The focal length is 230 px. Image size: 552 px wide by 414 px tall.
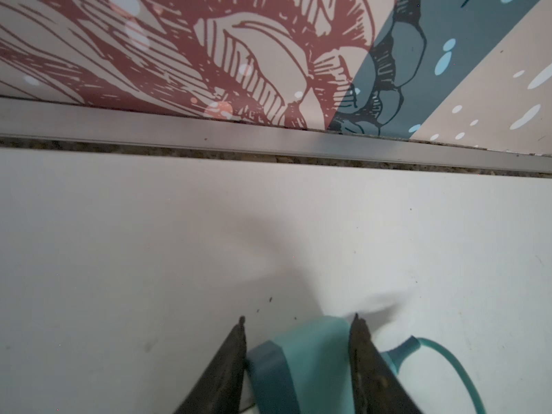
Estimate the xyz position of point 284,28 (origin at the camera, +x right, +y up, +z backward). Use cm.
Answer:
(0.5, 8.7, -11.9)

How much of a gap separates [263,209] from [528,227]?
0.24m

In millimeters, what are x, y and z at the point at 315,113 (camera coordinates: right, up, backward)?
(30, 67, -173)

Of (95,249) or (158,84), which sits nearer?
(95,249)

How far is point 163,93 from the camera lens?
0.481 feet

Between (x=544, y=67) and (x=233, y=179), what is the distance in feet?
0.80

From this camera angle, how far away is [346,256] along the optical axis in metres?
0.14

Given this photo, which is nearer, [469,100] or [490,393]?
[490,393]

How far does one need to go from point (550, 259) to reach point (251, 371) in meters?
0.27

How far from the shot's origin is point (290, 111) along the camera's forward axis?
169mm

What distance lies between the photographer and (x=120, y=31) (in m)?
0.12

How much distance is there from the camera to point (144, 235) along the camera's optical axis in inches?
4.51

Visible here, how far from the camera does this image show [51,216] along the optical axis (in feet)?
0.36

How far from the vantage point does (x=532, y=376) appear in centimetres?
14.5

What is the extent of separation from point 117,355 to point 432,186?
0.697 ft

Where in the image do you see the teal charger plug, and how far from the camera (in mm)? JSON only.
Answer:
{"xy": [310, 362], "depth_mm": 90}

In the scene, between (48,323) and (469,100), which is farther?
(469,100)

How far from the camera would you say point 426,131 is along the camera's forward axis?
8.09 inches
